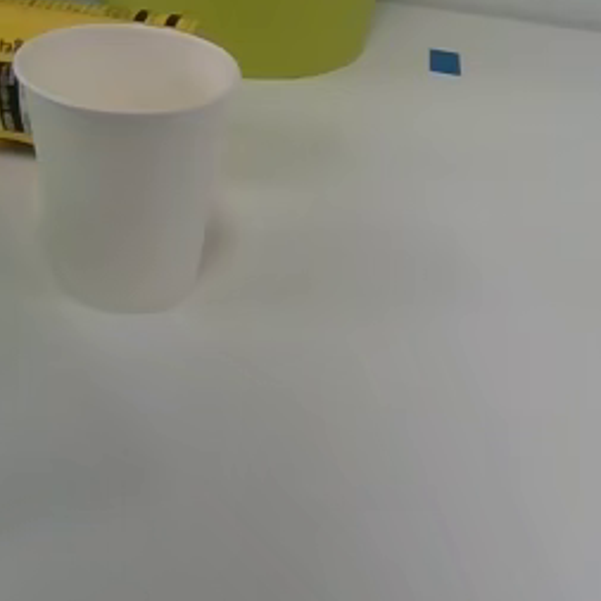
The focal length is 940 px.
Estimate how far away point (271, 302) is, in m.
0.348
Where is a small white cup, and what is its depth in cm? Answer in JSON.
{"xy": [127, 146], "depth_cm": 28.1}
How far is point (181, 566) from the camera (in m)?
0.249
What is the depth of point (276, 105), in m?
0.489
